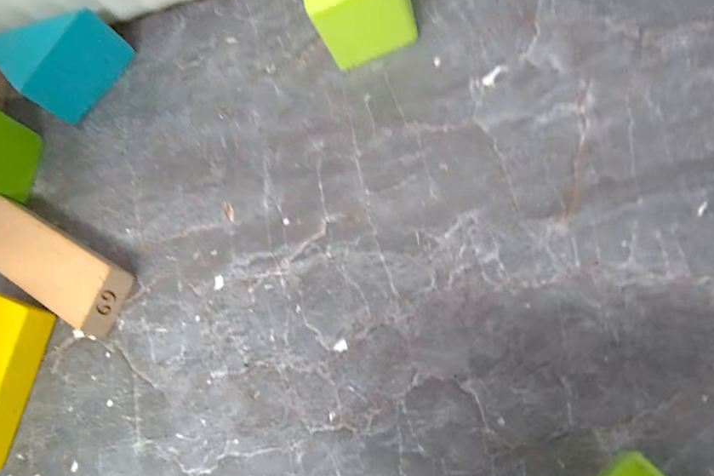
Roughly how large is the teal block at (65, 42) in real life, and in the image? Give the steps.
Actual size ≈ 4.1 cm
Opposite edges: (20, 93), (93, 12)
Apparent size = √((93 - 20)² + (93 - 12)²) = 109 px
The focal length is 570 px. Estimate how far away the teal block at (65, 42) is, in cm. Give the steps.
Depth = focal length · actual size / apparent size = 570 · 4.1 / 109 = 21.4 cm
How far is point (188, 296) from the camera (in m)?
0.211
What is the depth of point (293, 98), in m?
0.212
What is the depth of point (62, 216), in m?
0.240
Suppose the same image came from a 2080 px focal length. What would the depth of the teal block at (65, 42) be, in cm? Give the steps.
Depth = focal length · actual size / apparent size = 2080 · 4.1 / 109 = 78.2 cm
